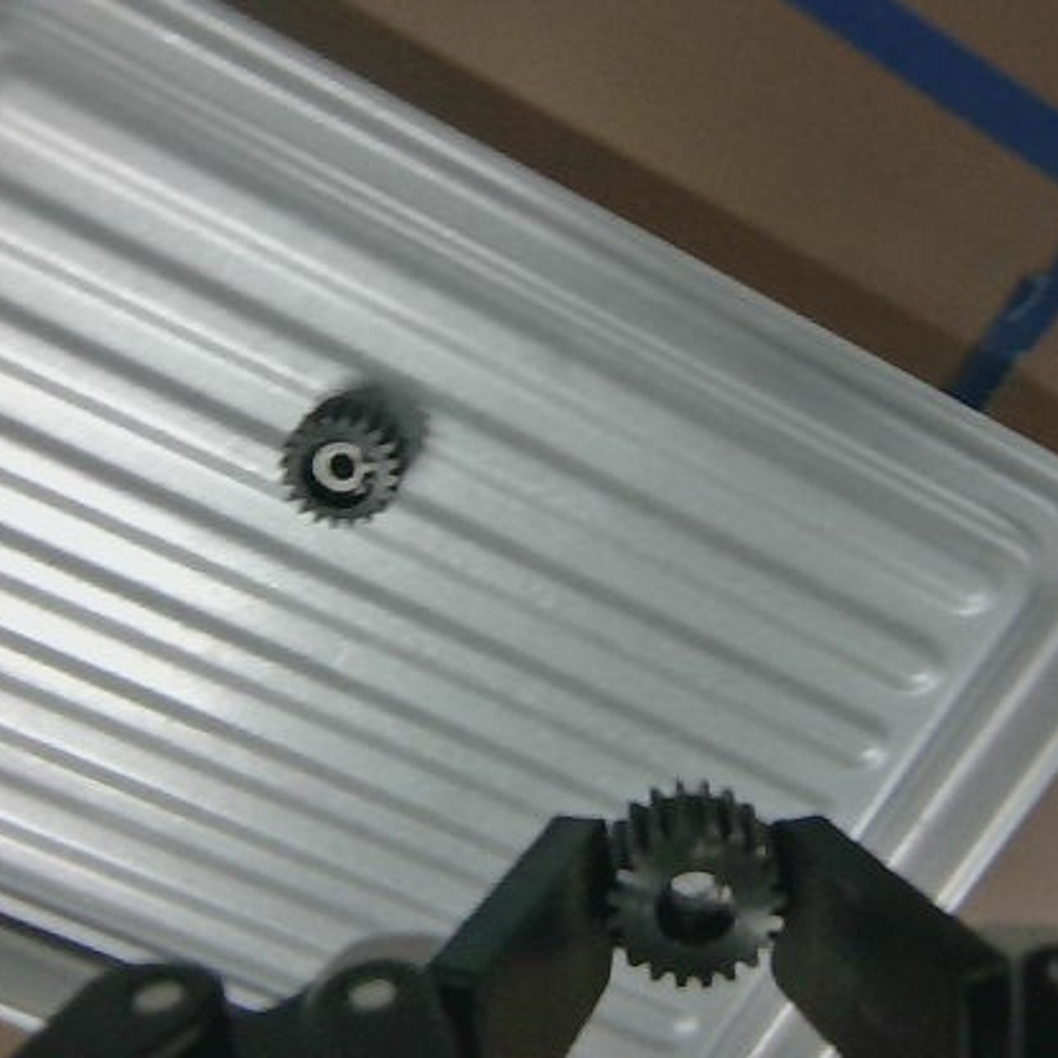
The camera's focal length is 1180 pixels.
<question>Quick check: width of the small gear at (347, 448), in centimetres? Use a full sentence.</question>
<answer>The width of the small gear at (347, 448) is 2.3 centimetres.</answer>
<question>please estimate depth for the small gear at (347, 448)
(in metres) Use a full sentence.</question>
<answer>The z-distance from the camera to the small gear at (347, 448) is 0.211 metres.</answer>
